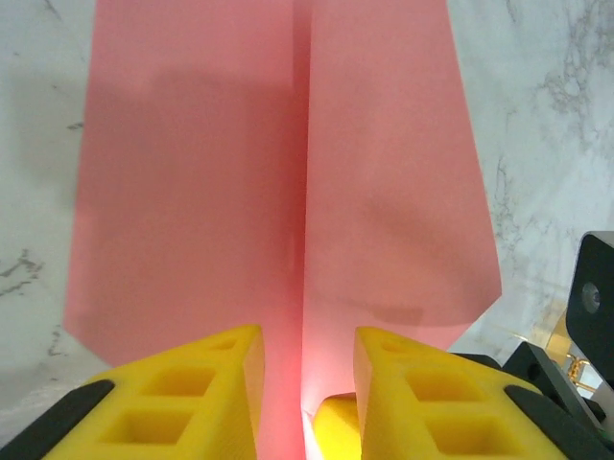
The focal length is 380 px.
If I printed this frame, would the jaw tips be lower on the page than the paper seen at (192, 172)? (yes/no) yes
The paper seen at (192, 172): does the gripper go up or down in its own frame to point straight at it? up
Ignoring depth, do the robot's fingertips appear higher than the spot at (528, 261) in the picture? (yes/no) no
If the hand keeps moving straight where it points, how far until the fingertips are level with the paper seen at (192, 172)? approx. 27 mm
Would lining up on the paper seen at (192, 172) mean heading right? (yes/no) no
